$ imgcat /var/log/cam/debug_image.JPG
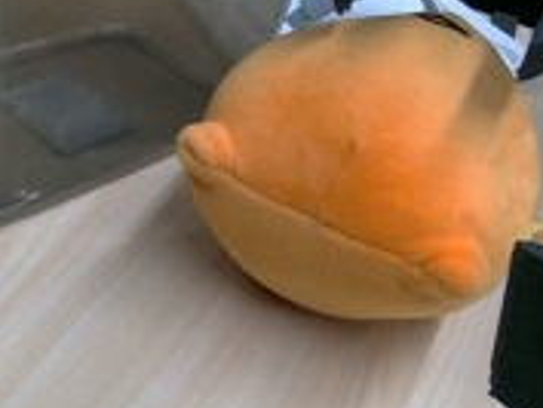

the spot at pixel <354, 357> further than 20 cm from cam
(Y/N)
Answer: Y
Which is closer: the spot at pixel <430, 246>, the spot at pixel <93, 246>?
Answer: The spot at pixel <430, 246> is closest.
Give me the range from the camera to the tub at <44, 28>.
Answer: Around 22.9 cm.
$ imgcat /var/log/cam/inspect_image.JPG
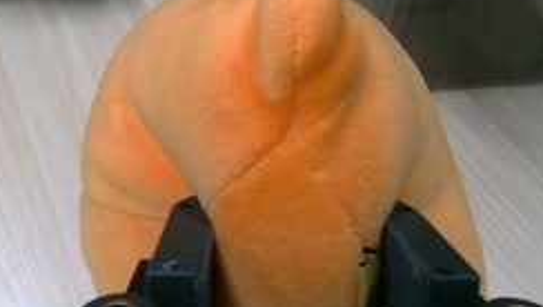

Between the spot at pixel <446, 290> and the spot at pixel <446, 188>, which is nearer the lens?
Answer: The spot at pixel <446, 290>, it seems.
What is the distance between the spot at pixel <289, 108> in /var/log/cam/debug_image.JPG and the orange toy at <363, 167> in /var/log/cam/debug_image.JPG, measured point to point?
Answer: Roughly 3.2 cm in a straight line.
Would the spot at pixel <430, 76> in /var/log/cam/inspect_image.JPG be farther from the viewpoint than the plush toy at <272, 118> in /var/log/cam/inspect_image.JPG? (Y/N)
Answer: Y
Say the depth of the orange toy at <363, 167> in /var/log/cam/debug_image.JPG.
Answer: Around 22.3 cm.
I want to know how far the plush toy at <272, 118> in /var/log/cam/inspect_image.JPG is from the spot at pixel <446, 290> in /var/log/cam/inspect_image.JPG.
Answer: It's about 3.7 cm.
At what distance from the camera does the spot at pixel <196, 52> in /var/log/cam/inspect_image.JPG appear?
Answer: It's 8.2 cm away.
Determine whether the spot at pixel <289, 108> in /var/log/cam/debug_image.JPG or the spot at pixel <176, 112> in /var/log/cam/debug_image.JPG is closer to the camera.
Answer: I'd say the spot at pixel <289, 108> in /var/log/cam/debug_image.JPG.
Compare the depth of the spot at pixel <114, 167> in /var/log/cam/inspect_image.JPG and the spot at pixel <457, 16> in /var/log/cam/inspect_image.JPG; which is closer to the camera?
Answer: It looks like the spot at pixel <114, 167> in /var/log/cam/inspect_image.JPG is nearer.
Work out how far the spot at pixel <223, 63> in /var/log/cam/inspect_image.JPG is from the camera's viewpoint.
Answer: Somewhere near 8.0 cm.
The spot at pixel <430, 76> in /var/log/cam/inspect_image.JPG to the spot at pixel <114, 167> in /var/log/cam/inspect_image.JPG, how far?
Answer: Straight line: 22.4 cm.
